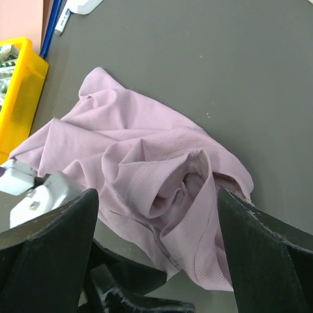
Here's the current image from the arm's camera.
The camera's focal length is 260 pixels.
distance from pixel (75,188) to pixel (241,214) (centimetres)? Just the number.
10.3

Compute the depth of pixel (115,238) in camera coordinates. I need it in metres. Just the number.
0.325

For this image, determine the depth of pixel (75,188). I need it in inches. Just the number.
6.3

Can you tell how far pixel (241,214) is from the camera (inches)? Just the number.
4.1

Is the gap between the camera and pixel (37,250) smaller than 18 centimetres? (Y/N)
Y.

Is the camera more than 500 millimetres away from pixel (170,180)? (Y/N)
N.

